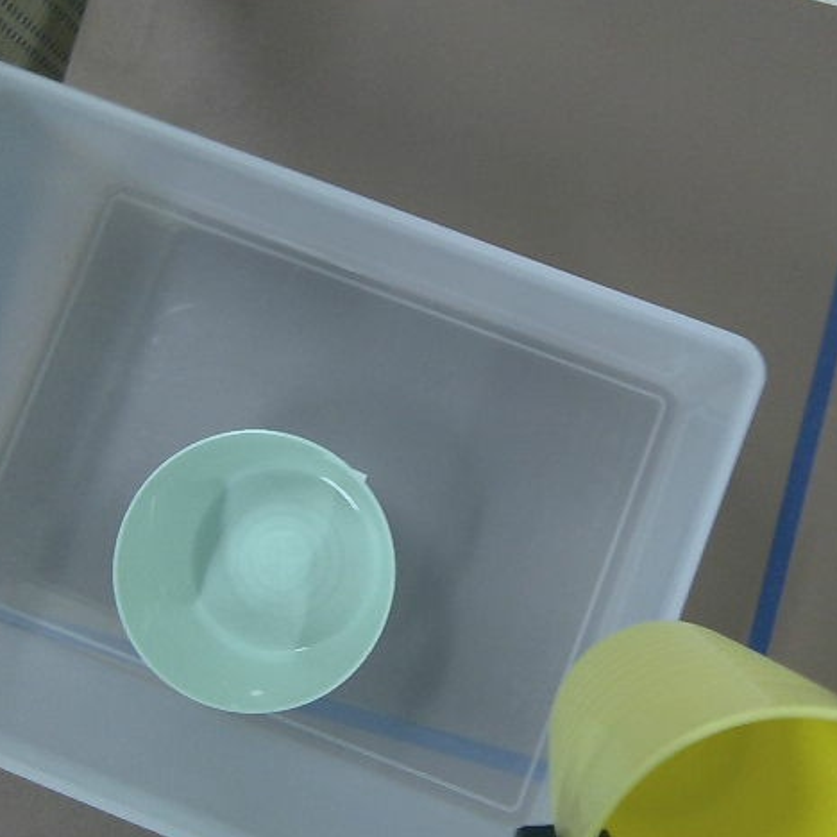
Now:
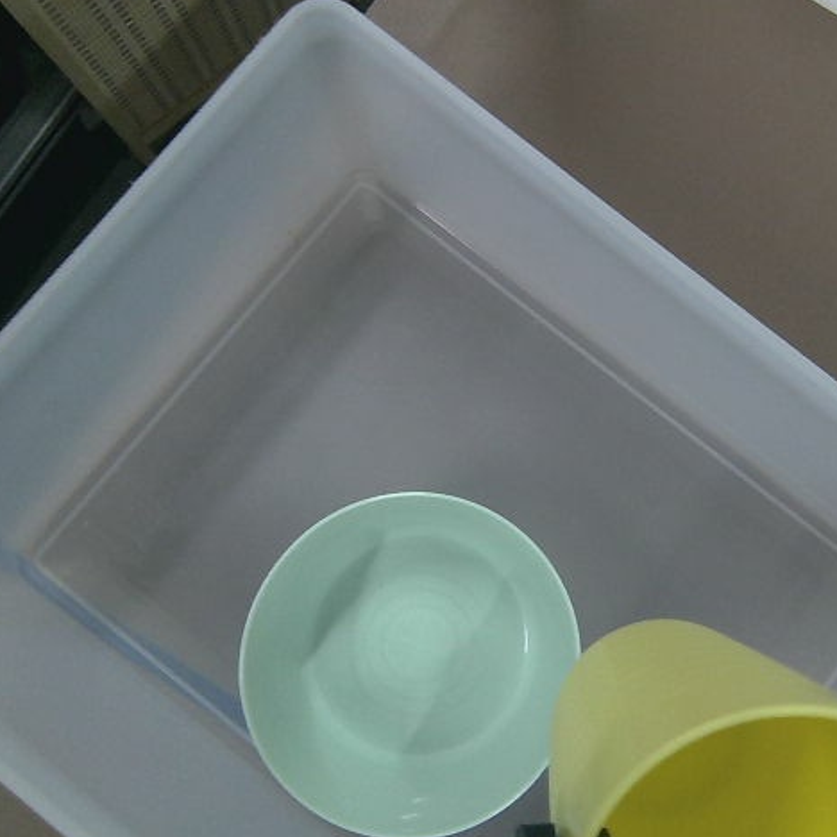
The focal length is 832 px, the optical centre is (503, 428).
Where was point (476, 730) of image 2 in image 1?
[350, 614]
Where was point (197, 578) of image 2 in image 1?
[89, 561]
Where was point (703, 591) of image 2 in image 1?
[505, 446]
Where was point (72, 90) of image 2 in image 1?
out of view
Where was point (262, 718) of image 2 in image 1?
[155, 650]
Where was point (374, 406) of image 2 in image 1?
[188, 378]
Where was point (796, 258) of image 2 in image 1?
[507, 140]
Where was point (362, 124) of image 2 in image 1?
[81, 147]
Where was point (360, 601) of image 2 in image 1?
[224, 540]
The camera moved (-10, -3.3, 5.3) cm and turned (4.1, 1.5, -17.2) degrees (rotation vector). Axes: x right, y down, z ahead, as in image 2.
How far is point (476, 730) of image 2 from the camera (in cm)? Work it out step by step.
Match in image 1: (350, 614)
Lens distortion: small
With the camera's turn undone = (350, 614) rotated by (-4.1, -1.5, 17.2) degrees = (267, 619)
Shift in x = 267 - 476 = -209 px
Pixels from centre = 267 - 503 = -236 px
Depth = (focal length * move right - pixels from centre * move ahead) / shift = (832 * (-10) - (-236) * 5.3) / (-209) = (-8320 - (-1250.8)) / (-209) = -7069.2 / (-209) = 33.8 cm
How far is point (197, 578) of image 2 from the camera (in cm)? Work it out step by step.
Match in image 1: (89, 561)
Lens distortion: small
With the camera's turn undone = (89, 561) rotated by (-4.1, -1.5, 17.2) degrees = (28, 489)
Shift in x = 28 - 197 = -169 px
Pixels from centre = 28 - 503 = -475 px
Depth = (focal length * move right - pixels from centre * move ahead) / shift = (832 * (-10) - (-475) * 5.3) / (-169) = (-8320 - (-2517.5)) / (-169) = -5802.5 / (-169) = 34.3 cm
